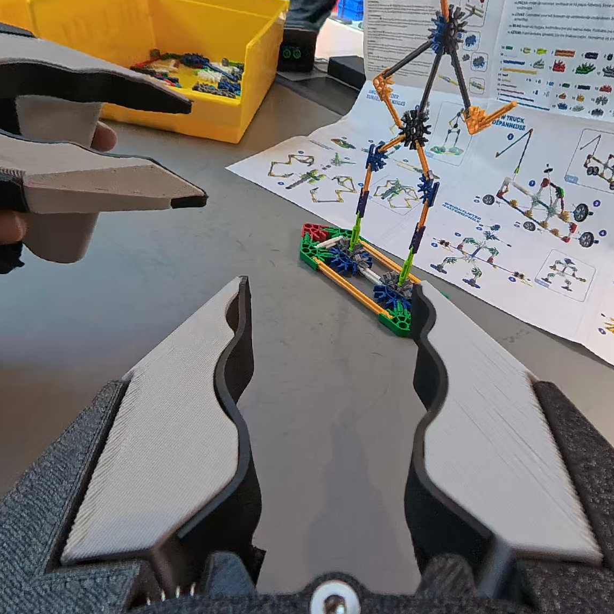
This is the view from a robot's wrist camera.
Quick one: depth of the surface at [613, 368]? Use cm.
31.4 cm

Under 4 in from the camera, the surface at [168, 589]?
yes

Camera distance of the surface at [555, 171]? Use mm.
458 mm

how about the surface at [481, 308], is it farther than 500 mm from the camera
no

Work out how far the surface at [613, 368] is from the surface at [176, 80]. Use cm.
62.0 cm

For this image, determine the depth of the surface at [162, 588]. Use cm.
6.3 cm

